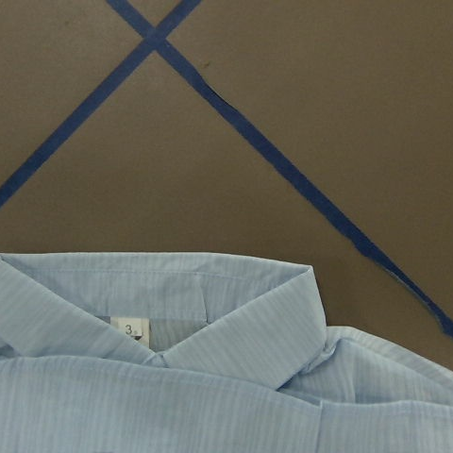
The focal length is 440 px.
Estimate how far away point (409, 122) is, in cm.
26.8
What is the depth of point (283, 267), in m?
0.252
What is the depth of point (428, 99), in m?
0.268
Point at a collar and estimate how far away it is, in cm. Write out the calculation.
Pixel: (258, 306)
Edge pixels: (147, 363), (162, 252)
Span in the image = √((162 − 147)² + (363 − 252)²) = 112 px
Real span ≈ 6.4 cm
Distance = focal length × real span ÷ span in the image = 440 × 6.4 ÷ 112 = 25.1 cm
